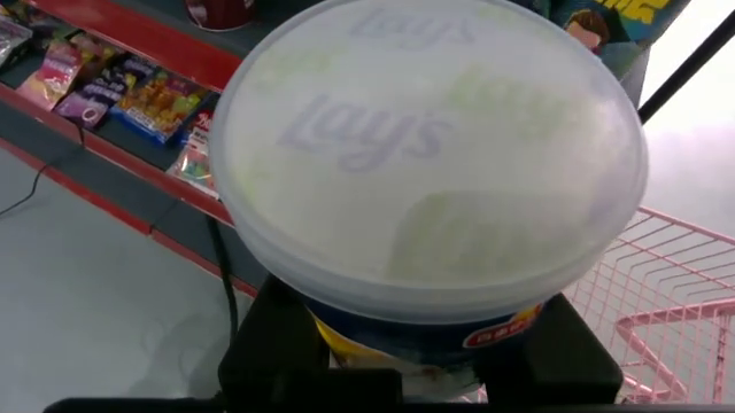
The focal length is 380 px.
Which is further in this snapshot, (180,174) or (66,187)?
(66,187)

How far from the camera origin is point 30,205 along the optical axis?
1.26 m

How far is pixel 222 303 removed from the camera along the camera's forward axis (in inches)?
44.85

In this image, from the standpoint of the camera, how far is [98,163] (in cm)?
122.2

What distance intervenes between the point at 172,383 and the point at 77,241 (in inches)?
22.36

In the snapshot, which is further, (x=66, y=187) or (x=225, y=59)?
(x=66, y=187)

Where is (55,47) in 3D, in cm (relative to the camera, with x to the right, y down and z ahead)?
(-70.8, -37.0, 86.6)

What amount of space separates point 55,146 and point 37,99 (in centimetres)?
50.1

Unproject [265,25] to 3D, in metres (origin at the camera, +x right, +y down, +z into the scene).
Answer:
(-0.094, -0.172, 0.356)

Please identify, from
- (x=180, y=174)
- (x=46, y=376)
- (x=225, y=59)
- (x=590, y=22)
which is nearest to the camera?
(x=590, y=22)

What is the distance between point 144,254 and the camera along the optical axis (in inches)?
46.96

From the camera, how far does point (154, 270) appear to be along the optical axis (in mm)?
1172

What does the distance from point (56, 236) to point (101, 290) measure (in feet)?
0.86

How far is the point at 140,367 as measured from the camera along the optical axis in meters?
1.06

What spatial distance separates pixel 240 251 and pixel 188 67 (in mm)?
805

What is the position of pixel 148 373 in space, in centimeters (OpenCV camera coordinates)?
(-60.4, 46.0, 105.9)

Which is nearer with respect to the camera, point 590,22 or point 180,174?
point 590,22

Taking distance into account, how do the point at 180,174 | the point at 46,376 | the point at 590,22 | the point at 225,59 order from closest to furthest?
the point at 590,22 → the point at 225,59 → the point at 180,174 → the point at 46,376

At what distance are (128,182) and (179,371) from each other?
597 millimetres

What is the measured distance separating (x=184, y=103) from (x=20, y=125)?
914 millimetres

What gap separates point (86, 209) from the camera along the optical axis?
125.6 cm

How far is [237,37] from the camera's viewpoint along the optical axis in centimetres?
34.3

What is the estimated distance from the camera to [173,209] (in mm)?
1155
